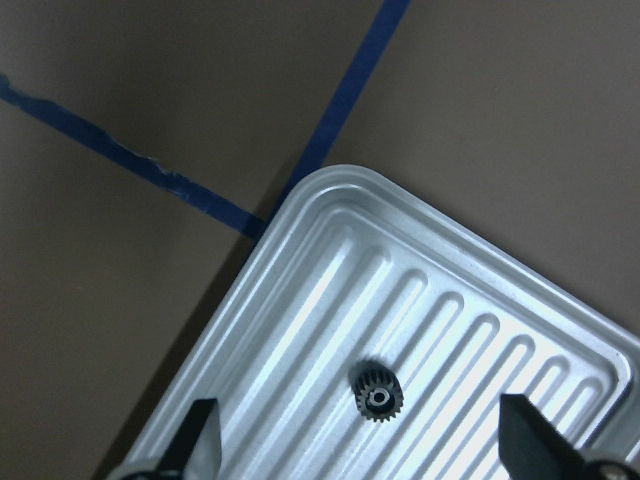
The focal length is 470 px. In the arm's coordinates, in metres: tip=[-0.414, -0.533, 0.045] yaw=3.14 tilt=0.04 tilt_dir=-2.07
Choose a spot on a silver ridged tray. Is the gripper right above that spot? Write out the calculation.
Silver ridged tray: at (358, 274)
Where the gripper would land: (345, 357)
Error right in the image ≈ 0.007 m
Error up in the image ≈ 0.039 m
Image right, in the arm's axes = (cos(yaw), sin(yaw)) = (cos(3.14), sin(3.14)) = (-1.000, 0.002)
Image up, in the arm's axes = (-sin(yaw), cos(yaw)) = (-0.002, -1.000)
Move = error right · image right + error up · image up = 0.007 · (-1.000, 0.002) + 0.039 · (-0.002, -1.000) = (-0.007, -0.039) m
New position = tip + move = (-0.414, -0.533) + (-0.007, -0.039) = (-0.421, -0.572) m
Length of the move = √((-0.007)² + (-0.039)²) = 0.040 m
Lined up (within 0.02 m)? 0.040 ≥ 0.02, so no
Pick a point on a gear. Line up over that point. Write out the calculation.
Gear: at (376, 385)
Where the gripper would land: (345, 357)
Error right in the image ≈ 0.013 m
Error up in the image ≈ -0.009 m
Image right, in the arm's axes = (cos(yaw), sin(yaw)) = (cos(3.14), sin(3.14)) = (-1.000, 0.002)
Image up, in the arm's axes = (-sin(yaw), cos(yaw)) = (-0.002, -1.000)
Move = error right · image right + error up · image up = 0.013 · (-1.000, 0.002) + (-0.009) · (-0.002, -1.000) = (-0.013, 0.009) m
New position = tip + move = (-0.414, -0.533) + (-0.013, 0.009) = (-0.427, -0.524) m
Length of the move = √((-0.013)² + 0.009²) = 0.016 m
Already lined up (within 0.02 m)? 0.016 < 0.02, so yes
